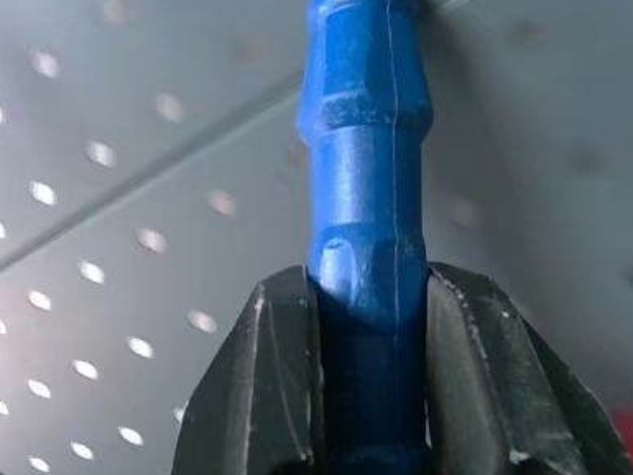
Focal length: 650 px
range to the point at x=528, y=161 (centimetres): 11.9
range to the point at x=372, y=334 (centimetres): 8.7
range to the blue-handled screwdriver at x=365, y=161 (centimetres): 9.4
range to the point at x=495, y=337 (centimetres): 7.5
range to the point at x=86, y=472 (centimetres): 20.7
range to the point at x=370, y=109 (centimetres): 9.5
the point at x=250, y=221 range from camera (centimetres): 14.8
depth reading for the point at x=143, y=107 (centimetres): 14.7
